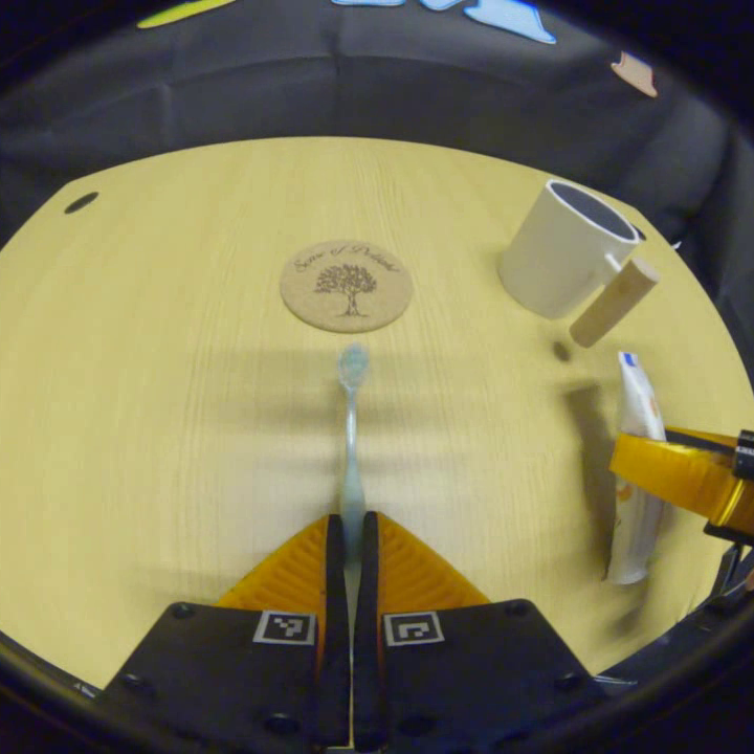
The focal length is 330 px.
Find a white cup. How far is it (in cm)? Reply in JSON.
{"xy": [574, 242], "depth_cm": 16.9}
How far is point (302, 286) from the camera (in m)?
0.225
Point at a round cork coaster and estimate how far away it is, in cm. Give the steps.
Position in the image: (346, 284)
Edges: (280, 286), (412, 286)
Apparent size = 412 - 280 = 132 px
Real size ~ 9.5 cm
Depth = focal length * real size / apparent size = 330 * 9.5 / 132 = 23.8 cm
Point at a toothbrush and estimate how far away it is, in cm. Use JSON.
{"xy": [355, 354], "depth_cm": 19.4}
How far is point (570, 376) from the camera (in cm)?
21.3
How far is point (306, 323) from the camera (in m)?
0.212
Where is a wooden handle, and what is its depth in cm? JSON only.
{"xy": [625, 296], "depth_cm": 14.3}
